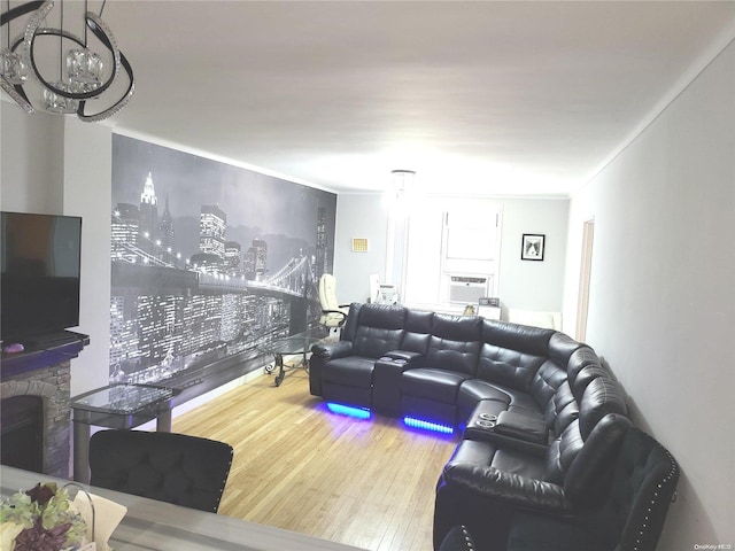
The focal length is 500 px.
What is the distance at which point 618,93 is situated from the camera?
2.52m

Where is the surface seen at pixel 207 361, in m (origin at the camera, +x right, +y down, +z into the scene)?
(-1.68, 0.90, 5.23)

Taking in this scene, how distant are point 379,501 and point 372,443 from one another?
99cm

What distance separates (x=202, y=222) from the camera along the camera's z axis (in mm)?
5000

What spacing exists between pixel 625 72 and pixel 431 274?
241 inches

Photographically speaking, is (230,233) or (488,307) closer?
(230,233)

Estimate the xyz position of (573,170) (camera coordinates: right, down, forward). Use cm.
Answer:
(208, -106, 502)

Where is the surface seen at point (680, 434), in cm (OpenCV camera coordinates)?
(130, 66, 207)

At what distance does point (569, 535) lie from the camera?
2.28 metres

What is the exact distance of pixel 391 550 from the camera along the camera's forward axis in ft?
9.53

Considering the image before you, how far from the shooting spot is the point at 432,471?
394 cm

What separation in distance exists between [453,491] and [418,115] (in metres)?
2.18

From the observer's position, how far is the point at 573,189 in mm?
6629

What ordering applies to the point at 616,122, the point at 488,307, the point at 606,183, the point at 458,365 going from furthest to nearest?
the point at 488,307 → the point at 458,365 → the point at 606,183 → the point at 616,122

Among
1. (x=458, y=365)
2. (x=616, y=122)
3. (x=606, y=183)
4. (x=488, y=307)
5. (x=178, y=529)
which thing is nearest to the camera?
(x=178, y=529)

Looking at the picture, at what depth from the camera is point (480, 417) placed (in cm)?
372

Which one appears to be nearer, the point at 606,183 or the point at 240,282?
the point at 606,183

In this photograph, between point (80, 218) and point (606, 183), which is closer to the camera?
point (80, 218)

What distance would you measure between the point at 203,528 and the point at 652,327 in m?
2.26

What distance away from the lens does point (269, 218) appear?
6.26 m

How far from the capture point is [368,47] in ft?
6.61

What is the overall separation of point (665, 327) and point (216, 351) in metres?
4.33

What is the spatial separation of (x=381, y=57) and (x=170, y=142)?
9.71ft
